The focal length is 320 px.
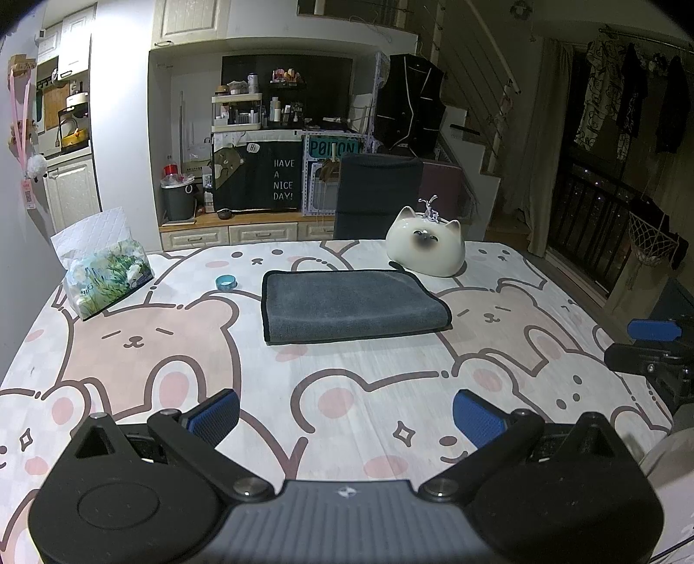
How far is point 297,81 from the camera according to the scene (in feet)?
5.462

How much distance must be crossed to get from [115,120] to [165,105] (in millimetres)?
434

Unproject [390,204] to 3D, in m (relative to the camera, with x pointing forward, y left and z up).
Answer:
(1.378, -0.196, 0.501)

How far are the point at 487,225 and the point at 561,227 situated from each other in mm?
877

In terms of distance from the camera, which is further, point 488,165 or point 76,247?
point 488,165

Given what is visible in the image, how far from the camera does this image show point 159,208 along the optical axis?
6.172 feet

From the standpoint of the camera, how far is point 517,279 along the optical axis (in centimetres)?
70.9

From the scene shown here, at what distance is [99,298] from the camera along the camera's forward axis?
45.5cm

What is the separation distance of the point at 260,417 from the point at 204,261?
0.407 m

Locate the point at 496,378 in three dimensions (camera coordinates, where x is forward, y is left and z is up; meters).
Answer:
(0.446, -0.227, -0.093)

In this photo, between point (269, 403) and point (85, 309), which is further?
point (85, 309)

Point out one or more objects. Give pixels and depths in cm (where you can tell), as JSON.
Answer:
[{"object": "dark chair", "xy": [378, 195], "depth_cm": 133.3}, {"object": "tissue pack", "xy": [104, 278], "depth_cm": 46.6}, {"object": "bear-print tablecloth", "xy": [174, 347], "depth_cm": 43.3}, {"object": "small blue ring", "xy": [226, 282]}, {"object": "white ceramic cat", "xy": [426, 254], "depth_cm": 64.1}, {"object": "dark grey towel", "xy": [354, 305], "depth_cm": 53.7}]

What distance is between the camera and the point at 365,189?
1296 mm

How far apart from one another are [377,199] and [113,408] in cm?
127.2

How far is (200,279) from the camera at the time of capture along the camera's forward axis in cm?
57.8

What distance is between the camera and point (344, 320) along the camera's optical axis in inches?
19.02

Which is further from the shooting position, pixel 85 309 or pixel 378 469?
pixel 85 309

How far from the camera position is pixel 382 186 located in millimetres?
1310
